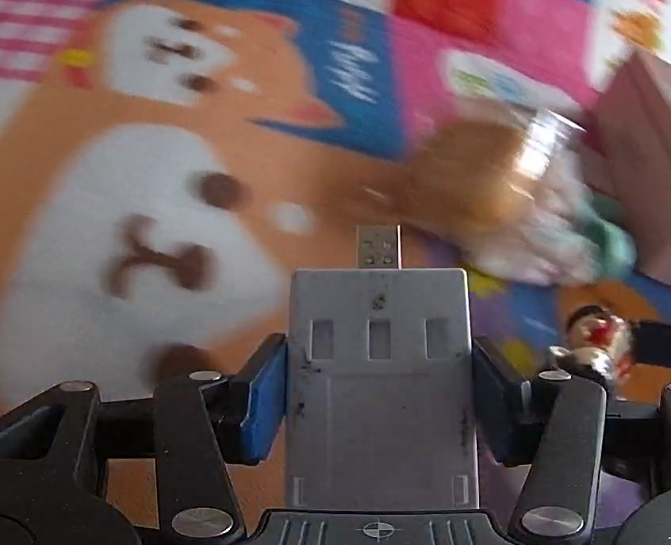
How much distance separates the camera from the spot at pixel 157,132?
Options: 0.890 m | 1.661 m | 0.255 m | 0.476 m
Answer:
0.255 m
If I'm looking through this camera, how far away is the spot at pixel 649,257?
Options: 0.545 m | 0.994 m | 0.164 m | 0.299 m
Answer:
0.299 m
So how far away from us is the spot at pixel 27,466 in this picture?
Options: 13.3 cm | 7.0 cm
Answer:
7.0 cm
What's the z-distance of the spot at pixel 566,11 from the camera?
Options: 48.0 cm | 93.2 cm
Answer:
48.0 cm
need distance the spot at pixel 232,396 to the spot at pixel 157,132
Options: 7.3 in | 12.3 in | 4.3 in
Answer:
7.3 in
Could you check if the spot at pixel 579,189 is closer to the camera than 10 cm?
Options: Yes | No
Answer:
No
